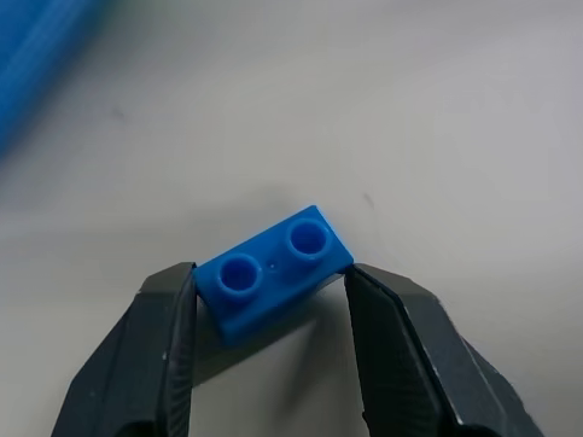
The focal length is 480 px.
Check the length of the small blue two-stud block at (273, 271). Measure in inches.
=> 1.2 inches
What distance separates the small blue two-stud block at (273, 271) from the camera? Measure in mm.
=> 95 millimeters
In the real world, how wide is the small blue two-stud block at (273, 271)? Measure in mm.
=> 16 millimeters
